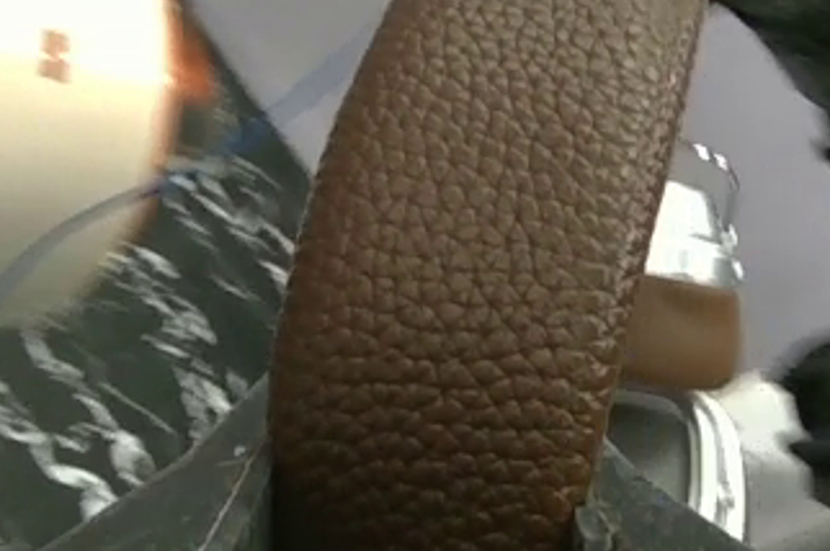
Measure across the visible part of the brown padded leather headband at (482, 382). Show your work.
Real size ≈ 3.2 cm
Endpoints: (276, 343), (607, 406)
Size in pixels = √((607 - 276)² + (406 - 343)²) = 337 px
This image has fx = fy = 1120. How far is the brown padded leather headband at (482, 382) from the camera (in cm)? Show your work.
Depth = focal length · real size / size in pixels = 1120 · 3.2 / 337 = 10.6 cm
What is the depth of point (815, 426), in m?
0.635
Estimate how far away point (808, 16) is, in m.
0.371
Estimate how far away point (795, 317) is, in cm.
86.8
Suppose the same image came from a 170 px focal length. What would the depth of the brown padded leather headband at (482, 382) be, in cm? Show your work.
Depth = focal length · real size / size in pixels = 170 · 3.2 / 337 = 1.6 cm
